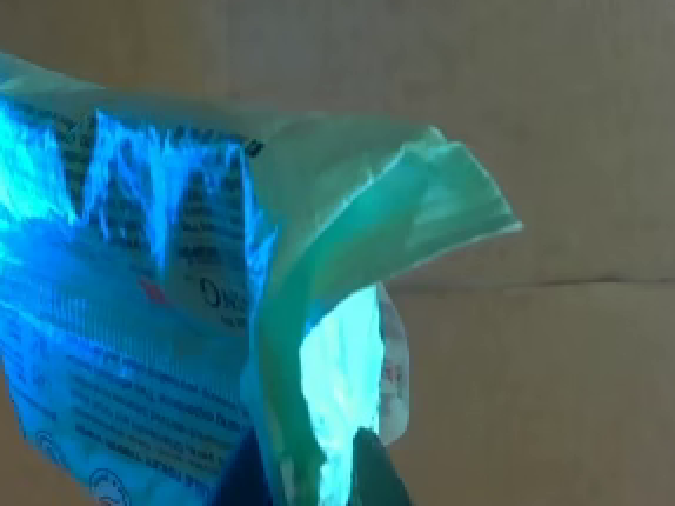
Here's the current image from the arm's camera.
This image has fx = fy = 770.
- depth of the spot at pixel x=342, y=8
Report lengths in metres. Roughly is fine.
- 0.23 metres
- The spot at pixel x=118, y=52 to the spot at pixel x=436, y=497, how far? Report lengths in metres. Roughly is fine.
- 0.19 metres
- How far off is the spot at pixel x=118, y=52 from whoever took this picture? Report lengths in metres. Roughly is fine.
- 0.24 metres
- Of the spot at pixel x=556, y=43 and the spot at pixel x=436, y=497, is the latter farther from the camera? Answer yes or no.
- Yes
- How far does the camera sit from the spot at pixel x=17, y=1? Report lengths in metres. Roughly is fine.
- 0.24 metres
